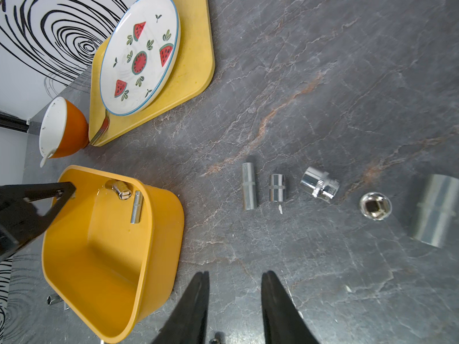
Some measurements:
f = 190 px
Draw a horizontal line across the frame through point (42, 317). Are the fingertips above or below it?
In the frame, the fingertips are above point (42, 317).
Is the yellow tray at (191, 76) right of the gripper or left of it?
Left, as far as I can tell.
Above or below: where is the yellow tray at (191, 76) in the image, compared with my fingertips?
In the image, the yellow tray at (191, 76) is above the fingertips.
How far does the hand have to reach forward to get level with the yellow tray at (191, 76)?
Around 9.8 in forward.
